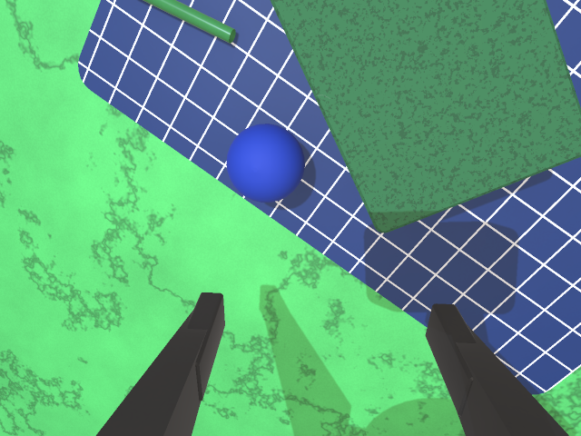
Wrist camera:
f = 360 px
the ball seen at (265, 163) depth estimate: 12.4 centimetres.
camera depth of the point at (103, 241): 18.1 centimetres.
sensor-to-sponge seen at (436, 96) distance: 10.4 centimetres.
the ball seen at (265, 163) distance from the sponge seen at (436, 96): 5.6 centimetres.
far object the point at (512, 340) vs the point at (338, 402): The point at (338, 402).
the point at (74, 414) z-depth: 22.1 centimetres.
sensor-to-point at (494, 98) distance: 10.1 centimetres.
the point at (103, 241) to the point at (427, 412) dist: 18.0 centimetres.
